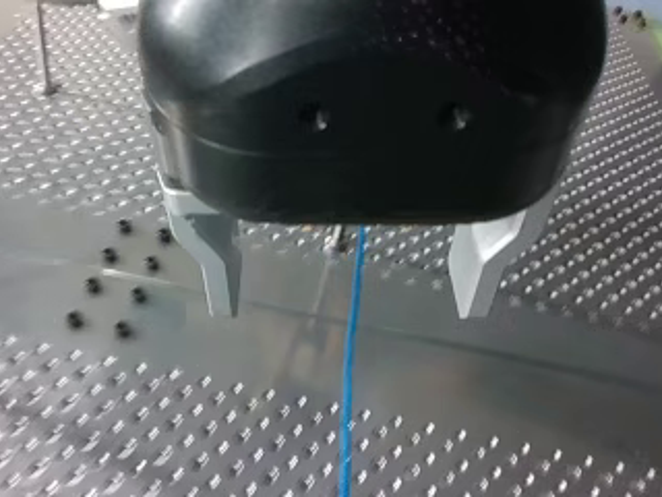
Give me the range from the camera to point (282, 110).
76 mm.
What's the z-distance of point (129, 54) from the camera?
632 mm.
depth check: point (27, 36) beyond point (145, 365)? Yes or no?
Yes.
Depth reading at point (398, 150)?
81 mm.
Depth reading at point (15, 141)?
505 mm.
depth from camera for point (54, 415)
341 mm.
